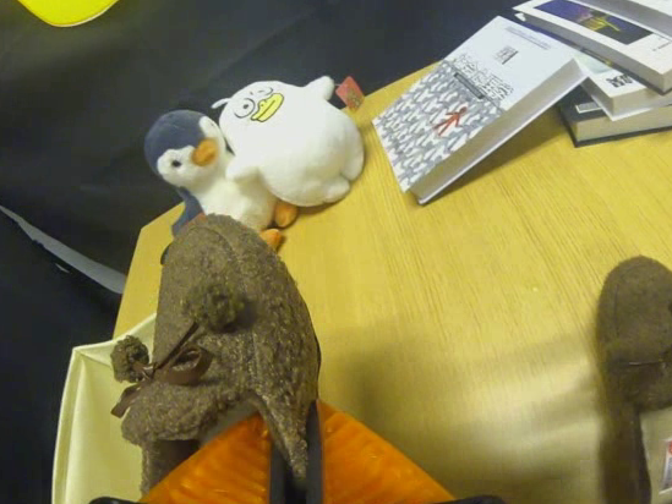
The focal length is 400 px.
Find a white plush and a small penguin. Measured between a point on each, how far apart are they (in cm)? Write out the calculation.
White plush: at (294, 138), depth ≈ 45.4 cm
Small penguin: at (185, 151), depth ≈ 44.4 cm
Gap across the image ≈ 12.8 cm
Depth gap = 45.4 - 44.4 = 1.0 cm
Distance = √(gap across the image² + depth gap²) = √(12.8² + 1.0²) = 12.8 cm
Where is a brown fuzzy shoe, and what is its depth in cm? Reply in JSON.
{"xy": [229, 367], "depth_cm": 13.0}
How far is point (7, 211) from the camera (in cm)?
89.7
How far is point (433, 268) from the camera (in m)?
0.383
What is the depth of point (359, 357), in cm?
38.2
